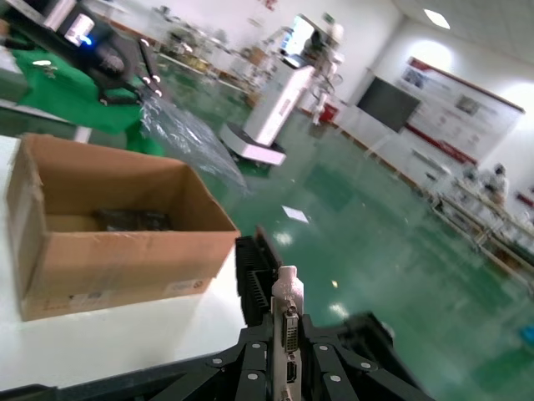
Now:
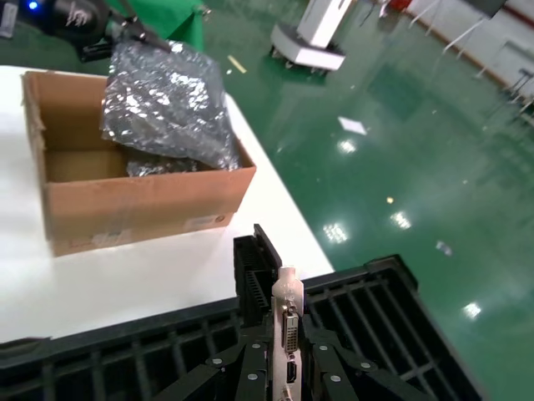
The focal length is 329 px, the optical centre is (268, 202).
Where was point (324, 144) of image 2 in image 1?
[270, 230]
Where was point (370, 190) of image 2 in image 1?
[315, 274]
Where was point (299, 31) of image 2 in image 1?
[245, 130]
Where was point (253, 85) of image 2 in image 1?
[202, 174]
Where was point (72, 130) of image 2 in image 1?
[52, 193]
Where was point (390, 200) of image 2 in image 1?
[334, 283]
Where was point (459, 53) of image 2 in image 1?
[377, 158]
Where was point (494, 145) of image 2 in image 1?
[415, 235]
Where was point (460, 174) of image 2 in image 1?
[392, 260]
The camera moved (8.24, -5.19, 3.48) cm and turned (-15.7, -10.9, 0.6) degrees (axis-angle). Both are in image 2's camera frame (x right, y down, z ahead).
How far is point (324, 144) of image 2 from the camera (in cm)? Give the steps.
Match in image 1: (270, 230)
Lens distortion: small
With the camera's turn undone = (270, 230) rotated by (15.7, 10.9, -0.6) degrees = (334, 138)
Disparity in x = 334 − 324 = 10 px
Pixels from centre = 334 − 268 = 66 px
Depth = (focal length × move right − pixels from centre × move ahead) / disparity = (329 × 8.24 − 66 × 3.48) / 10 = (2710.96 − 229.68) / 10 = 2481.28 / 10 = 248.1 cm
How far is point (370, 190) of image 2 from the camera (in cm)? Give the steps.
Match in image 1: (315, 274)
Lens distortion: small
With the camera's turn undone = (315, 274) rotated by (15.7, 10.9, -0.6) degrees = (380, 183)
Disparity in x = 380 − 370 = 10 px
Pixels from centre = 380 − 268 = 112 px
Depth = (focal length × move right − pixels from centre × move ahead) / disparity = (329 × 8.24 − 112 × 3.48) / 10 = (2710.96 − 389.76) / 10 = 2321.2 / 10 = 232.1 cm
